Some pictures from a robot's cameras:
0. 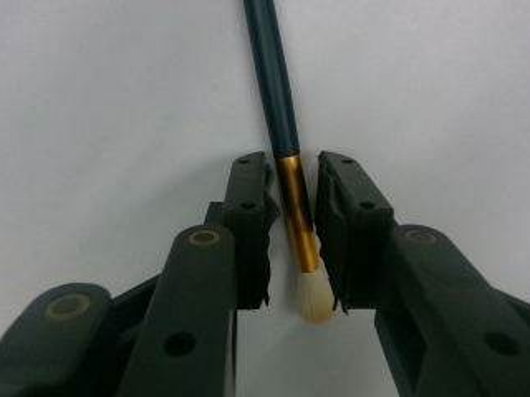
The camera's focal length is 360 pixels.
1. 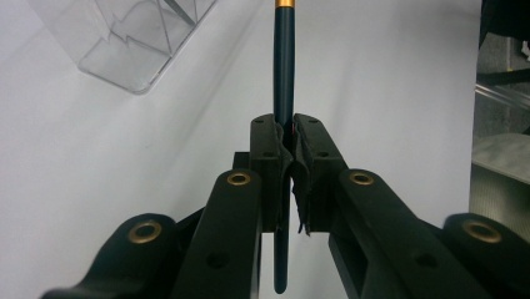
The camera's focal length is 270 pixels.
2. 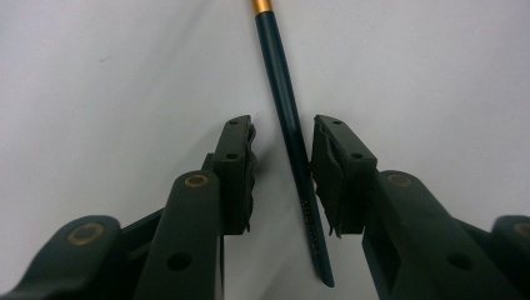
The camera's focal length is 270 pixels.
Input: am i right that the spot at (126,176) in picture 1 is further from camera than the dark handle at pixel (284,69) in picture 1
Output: Yes
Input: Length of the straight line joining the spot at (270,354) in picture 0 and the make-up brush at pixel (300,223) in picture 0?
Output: 51 mm or so.
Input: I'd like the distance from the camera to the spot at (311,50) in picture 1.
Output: Depth: 243 mm.
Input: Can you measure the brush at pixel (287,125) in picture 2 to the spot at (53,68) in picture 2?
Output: About 94 mm apart.
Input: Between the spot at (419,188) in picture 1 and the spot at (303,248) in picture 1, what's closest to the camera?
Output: Looks like the spot at (303,248) in picture 1.
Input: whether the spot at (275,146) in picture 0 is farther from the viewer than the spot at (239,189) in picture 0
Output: Yes
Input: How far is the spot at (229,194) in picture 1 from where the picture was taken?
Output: It's about 70 mm away.
